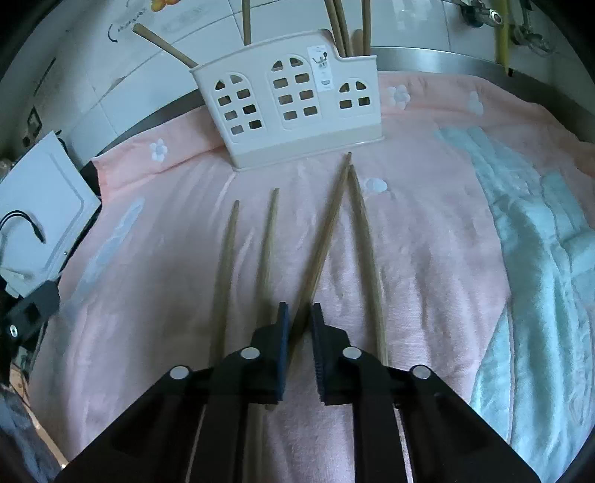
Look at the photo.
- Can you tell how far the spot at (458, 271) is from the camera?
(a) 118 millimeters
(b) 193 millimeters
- a
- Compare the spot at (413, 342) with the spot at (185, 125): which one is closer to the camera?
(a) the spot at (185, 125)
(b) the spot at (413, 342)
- b
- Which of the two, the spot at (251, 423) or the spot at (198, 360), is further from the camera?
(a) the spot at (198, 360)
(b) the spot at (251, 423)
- a
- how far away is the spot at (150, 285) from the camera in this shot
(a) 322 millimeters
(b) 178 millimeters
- b
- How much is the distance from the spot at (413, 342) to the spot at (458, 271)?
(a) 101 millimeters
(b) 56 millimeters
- b
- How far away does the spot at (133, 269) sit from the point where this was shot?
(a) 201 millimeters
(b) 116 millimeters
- a
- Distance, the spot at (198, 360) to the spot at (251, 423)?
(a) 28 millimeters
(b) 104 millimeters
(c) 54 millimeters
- c
